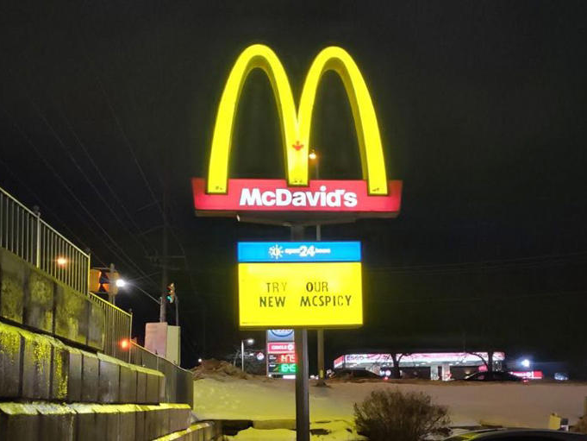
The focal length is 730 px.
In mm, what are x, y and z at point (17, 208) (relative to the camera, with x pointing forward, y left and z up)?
(6395, 2408, 106)

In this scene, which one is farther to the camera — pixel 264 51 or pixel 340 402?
pixel 340 402

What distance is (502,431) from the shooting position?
952 centimetres

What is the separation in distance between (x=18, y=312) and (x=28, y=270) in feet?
1.42

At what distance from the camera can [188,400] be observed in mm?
18309

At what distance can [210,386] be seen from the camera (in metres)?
28.9

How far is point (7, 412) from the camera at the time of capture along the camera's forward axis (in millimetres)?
4699

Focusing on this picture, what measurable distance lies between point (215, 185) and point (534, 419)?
15960mm

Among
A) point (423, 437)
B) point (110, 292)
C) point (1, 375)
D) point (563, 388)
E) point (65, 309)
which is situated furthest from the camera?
point (563, 388)

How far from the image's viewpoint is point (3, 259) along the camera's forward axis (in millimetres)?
5117

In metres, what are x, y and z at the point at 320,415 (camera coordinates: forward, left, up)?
(24.47, -0.90, -6.57)

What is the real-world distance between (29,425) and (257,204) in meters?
10.5

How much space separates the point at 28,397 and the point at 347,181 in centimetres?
1095

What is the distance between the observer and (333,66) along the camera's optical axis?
15853 mm

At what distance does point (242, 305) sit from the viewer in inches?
582

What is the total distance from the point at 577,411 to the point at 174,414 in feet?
64.4

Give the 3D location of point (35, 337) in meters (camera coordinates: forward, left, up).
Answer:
(5.63, 1.98, -0.89)

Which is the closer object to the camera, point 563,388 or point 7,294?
point 7,294

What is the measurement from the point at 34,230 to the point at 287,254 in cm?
846

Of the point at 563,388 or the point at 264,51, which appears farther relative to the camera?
the point at 563,388

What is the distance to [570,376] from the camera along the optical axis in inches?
3086

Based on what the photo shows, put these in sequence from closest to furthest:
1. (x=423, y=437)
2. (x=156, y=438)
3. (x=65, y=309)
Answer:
(x=65, y=309) → (x=156, y=438) → (x=423, y=437)

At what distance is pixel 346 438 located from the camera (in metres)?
20.8
